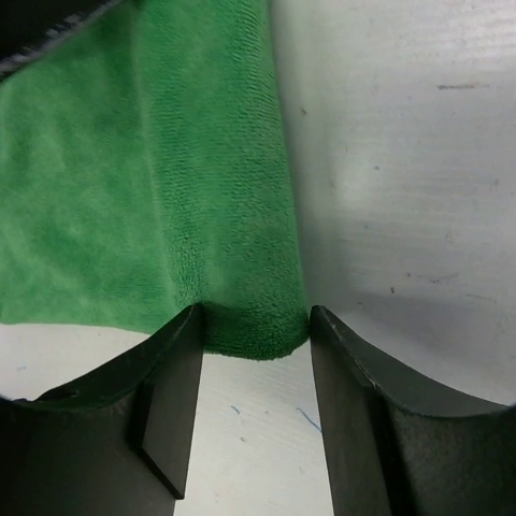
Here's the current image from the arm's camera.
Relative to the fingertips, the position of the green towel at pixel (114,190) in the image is higher.
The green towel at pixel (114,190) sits 3.8 in from the gripper's fingertips.
